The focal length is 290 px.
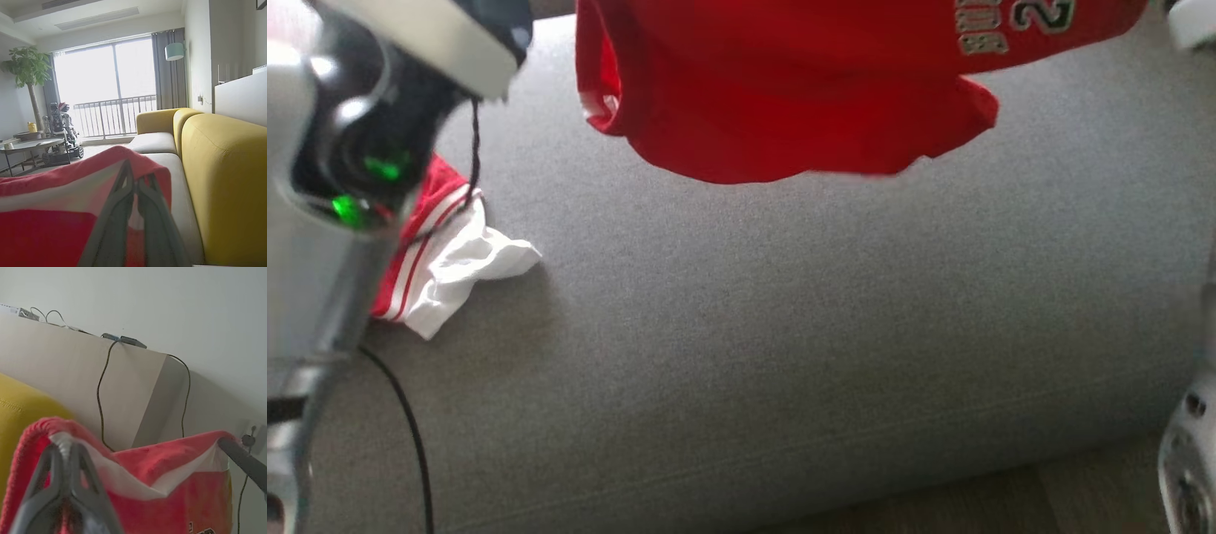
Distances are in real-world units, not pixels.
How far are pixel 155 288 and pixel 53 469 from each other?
1.23 metres

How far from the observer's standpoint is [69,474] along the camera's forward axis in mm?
84

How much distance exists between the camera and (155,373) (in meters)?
0.90

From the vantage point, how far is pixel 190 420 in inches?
44.05

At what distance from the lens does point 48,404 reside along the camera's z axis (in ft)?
2.48

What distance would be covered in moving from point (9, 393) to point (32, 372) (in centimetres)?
33.9

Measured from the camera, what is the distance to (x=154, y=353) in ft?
2.95

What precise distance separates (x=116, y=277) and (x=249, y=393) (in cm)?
71.7

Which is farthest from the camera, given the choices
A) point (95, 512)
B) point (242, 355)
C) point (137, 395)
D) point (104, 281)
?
point (104, 281)

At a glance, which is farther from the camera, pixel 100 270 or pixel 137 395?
pixel 100 270

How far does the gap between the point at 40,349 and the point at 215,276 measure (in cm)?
68.4

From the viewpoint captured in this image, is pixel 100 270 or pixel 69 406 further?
pixel 100 270

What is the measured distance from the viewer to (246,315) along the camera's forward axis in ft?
3.56

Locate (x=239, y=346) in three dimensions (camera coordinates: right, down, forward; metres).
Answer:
(0.348, -0.184, 1.087)

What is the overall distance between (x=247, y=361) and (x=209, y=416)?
223 millimetres

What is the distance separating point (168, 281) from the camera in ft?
3.92

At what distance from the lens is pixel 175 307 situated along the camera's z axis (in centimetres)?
117.7

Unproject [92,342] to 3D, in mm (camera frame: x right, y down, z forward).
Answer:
(-139, -199, 976)

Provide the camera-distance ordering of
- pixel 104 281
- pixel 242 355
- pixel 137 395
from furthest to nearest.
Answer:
pixel 104 281
pixel 242 355
pixel 137 395

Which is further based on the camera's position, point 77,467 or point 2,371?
point 2,371

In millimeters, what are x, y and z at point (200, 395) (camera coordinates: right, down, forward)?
(228, -17, 1114)

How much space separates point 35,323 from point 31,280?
55.7 centimetres

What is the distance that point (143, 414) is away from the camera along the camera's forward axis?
893mm
